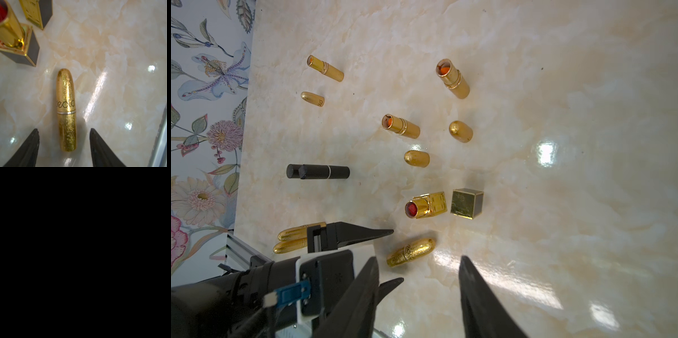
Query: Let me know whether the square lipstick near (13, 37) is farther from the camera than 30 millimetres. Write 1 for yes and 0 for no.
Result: 1
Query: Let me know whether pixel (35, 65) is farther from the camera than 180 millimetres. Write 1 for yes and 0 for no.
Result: 0
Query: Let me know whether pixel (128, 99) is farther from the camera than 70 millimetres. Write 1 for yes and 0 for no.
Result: 1
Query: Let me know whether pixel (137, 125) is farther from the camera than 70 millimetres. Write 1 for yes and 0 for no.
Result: 1
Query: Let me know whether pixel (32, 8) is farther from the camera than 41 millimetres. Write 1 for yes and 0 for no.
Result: 1
